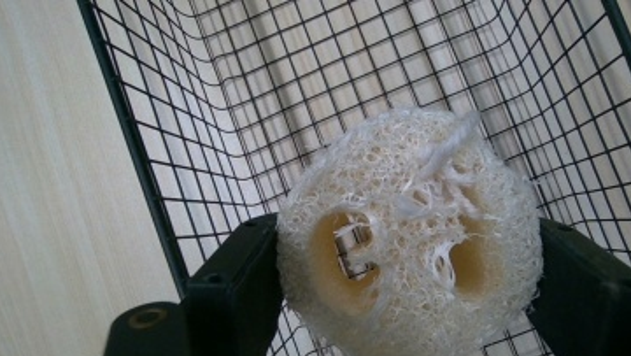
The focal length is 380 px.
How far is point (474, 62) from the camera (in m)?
0.184
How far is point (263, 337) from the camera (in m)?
0.079
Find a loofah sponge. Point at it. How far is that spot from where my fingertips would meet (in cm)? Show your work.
Where the fingertips would meet: at (394, 232), depth ≈ 11.2 cm
Loofah sponge: at (409, 263), depth ≈ 7.4 cm
Ahead = object depth - fingertip depth = 7.4 - 11.2 = -3.8 cm
Right of the fingertips ≈ 0.0 cm
Down from the fingertips ≈ 0.4 cm
Straight-line distance = sqrt(ahead^2 + right^2 + down^2) = sqrt((-3.8)^2 + 0.0^2 + 0.4^2) = 3.8 cm
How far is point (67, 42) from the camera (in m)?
0.208
